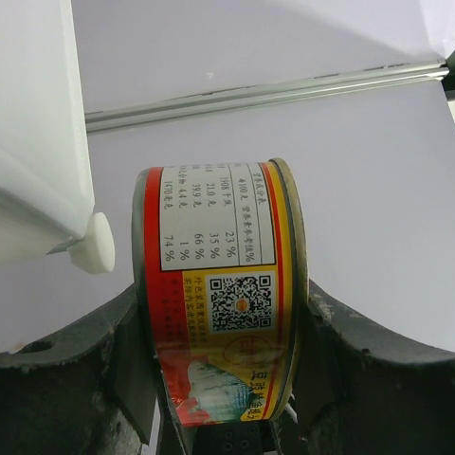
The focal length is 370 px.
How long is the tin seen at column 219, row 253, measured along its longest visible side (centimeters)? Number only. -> 8.8
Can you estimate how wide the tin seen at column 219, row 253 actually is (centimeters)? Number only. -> 4.6
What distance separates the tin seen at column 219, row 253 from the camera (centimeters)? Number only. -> 10.0
